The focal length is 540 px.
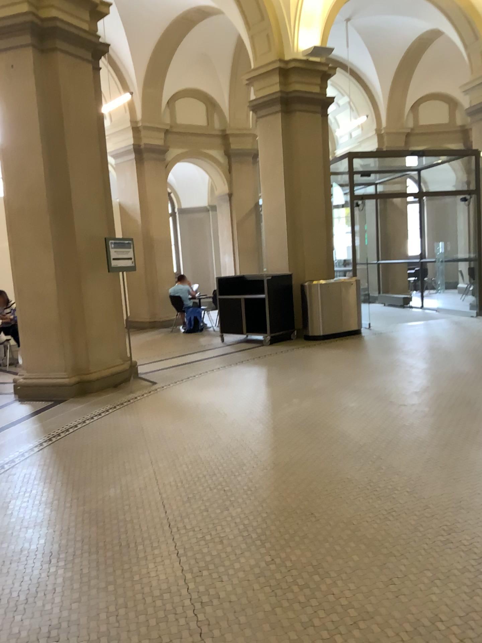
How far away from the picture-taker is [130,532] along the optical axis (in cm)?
294

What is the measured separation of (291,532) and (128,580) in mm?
859

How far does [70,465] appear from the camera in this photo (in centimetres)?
399

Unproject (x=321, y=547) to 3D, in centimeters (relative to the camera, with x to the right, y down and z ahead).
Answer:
(39, 113, 266)

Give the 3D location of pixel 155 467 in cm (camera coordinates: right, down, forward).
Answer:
(-62, 106, 384)

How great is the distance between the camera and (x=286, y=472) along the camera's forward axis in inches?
142

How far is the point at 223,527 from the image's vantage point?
2.92m

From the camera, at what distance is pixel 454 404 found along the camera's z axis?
469 centimetres

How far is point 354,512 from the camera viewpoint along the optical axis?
118 inches

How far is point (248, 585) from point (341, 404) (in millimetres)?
2763

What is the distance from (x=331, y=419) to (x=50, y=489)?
2302 mm

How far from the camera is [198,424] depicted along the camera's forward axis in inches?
188

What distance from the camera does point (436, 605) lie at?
2.18 meters

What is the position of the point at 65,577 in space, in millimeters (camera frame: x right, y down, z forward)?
(-841, 1228, 2553)

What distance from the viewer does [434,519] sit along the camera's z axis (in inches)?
112

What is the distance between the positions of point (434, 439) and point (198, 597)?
232cm
